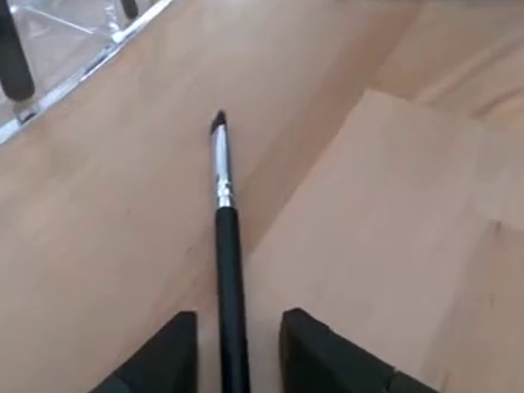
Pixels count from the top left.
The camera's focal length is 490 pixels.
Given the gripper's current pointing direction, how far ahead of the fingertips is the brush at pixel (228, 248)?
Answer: 0.018m
